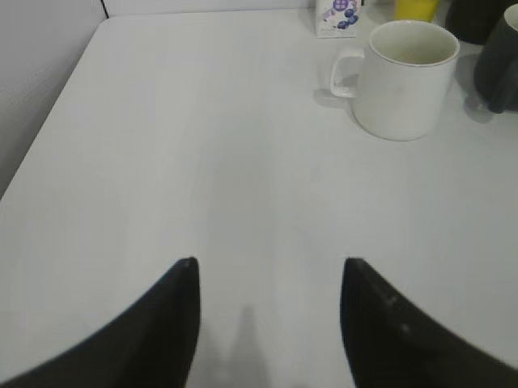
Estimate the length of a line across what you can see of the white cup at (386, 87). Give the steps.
Actual size ≈ 11.5 cm
Edges: (372, 132), (410, 20)
Apparent size = √((410 − 372)² + (132 − 20)²) = 118 px
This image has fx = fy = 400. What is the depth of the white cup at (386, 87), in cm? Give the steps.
Depth = focal length × actual size ÷ apparent size = 400 × 11.5 ÷ 118 = 39.0 cm
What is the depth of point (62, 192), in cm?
37.6
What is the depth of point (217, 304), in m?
0.29
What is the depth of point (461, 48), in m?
0.51
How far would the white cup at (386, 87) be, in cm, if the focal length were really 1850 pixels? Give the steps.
Depth = focal length × actual size ÷ apparent size = 1850 × 11.5 ÷ 118 = 180.3 cm
